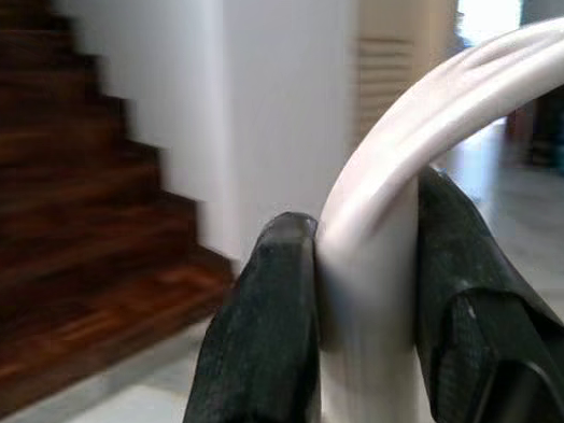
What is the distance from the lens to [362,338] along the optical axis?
0.261ft

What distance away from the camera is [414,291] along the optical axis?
0.076 m

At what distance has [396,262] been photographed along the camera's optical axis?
72 millimetres

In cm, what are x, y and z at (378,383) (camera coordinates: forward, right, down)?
(8.5, 1.9, 3.4)

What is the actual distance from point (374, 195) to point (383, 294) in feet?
0.062

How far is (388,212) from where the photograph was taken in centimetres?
6.7

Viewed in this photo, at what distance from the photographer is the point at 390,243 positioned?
7.0 cm

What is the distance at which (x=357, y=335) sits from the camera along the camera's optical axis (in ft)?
0.260

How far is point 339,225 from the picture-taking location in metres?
0.071

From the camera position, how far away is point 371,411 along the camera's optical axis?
89 millimetres

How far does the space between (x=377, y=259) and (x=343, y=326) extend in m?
0.016

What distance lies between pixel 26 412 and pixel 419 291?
114.4cm

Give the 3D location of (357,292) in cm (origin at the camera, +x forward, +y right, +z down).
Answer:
(7.4, 1.3, 1.4)

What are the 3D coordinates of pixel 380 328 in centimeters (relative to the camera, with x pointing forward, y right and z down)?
(7.8, 1.8, 2.1)

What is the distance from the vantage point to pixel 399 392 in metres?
0.087
